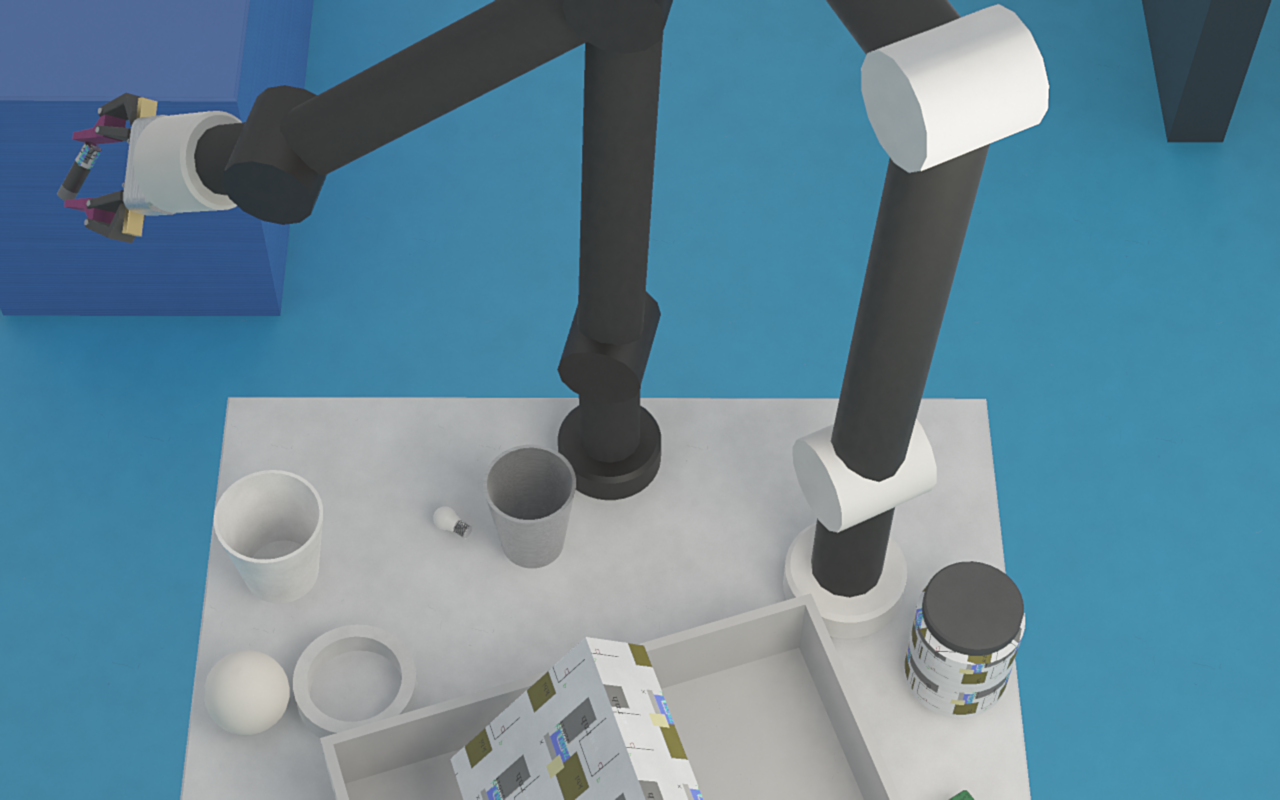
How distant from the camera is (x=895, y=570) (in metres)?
1.847

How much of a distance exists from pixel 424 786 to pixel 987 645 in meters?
0.452

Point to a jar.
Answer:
(964,639)

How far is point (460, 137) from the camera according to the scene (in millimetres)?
3236

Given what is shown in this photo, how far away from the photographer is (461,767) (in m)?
1.681

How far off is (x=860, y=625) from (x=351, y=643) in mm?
413

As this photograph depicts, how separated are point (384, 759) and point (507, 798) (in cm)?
15.8

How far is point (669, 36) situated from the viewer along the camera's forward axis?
335.2 centimetres

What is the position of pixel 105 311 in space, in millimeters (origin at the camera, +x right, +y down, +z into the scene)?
(-720, -119, 3036)

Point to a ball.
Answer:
(246, 692)

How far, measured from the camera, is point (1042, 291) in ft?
10.139

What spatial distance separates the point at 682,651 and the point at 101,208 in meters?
0.570

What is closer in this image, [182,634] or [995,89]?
[995,89]

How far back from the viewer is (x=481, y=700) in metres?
1.732

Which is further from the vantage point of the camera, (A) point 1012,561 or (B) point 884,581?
(A) point 1012,561

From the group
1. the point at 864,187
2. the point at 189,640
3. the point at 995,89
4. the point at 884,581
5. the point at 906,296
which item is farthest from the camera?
the point at 864,187

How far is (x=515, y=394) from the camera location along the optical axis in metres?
2.984

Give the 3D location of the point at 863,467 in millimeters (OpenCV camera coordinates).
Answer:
(165, 50, 1669)

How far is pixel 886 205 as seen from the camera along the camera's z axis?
56.11 inches
